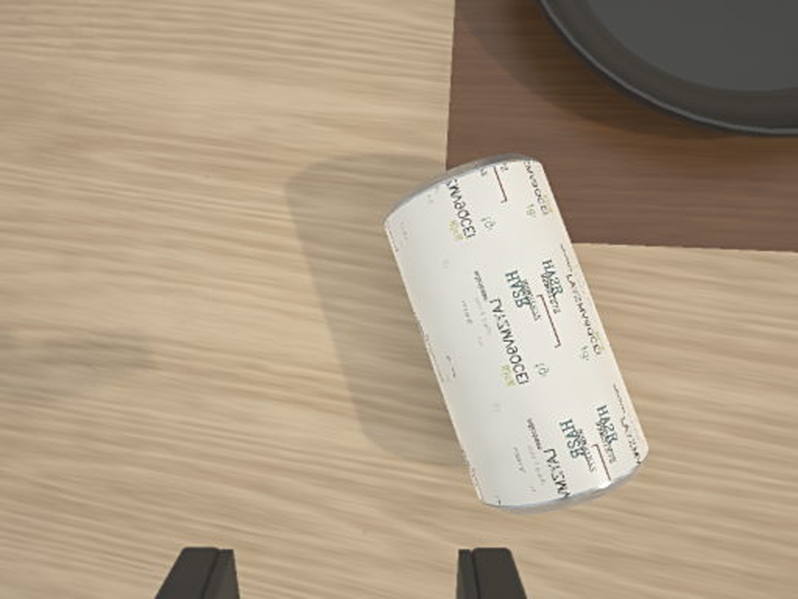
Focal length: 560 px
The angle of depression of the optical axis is 83 degrees.
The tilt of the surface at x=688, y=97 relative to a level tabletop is 24 degrees.
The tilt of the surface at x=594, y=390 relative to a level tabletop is 32 degrees.
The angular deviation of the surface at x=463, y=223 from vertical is 80 degrees.
